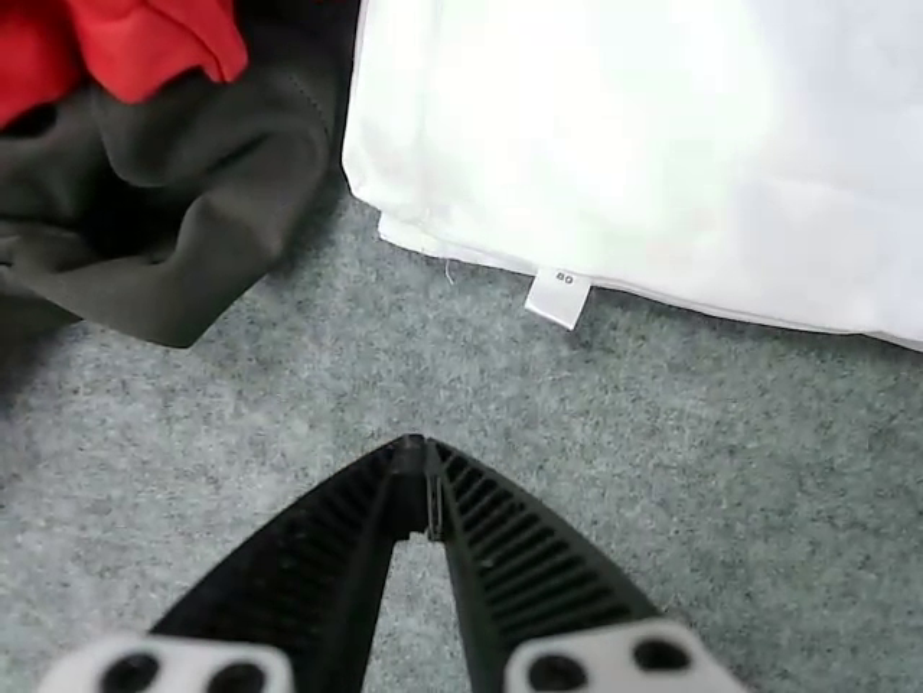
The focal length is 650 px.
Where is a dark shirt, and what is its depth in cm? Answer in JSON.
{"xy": [160, 201], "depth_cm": 17.5}
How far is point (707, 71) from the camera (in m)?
0.177
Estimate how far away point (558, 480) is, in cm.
20.4
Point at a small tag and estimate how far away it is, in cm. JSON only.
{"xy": [558, 298], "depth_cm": 18.6}
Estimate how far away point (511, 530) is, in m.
0.103
